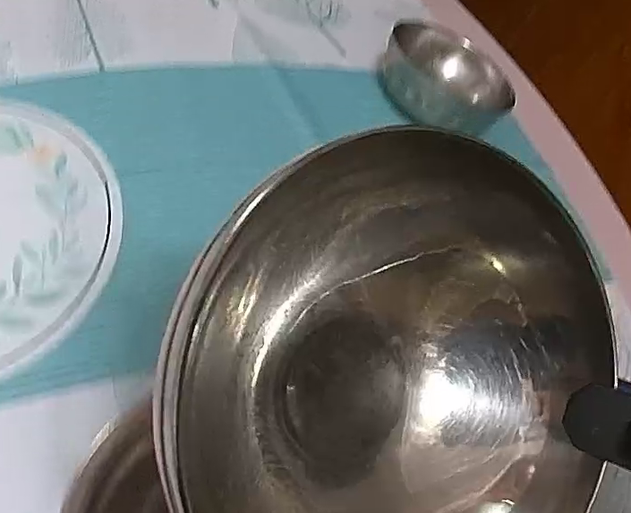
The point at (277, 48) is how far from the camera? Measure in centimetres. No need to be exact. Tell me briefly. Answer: Approximately 44 cm.
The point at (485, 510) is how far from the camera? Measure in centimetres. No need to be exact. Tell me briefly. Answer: Approximately 14 cm.
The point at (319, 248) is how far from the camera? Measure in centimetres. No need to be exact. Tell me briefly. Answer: Approximately 14 cm.
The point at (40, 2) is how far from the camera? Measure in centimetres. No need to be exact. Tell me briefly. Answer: Approximately 39 cm.
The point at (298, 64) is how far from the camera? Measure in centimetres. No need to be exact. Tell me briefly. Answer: Approximately 44 cm.
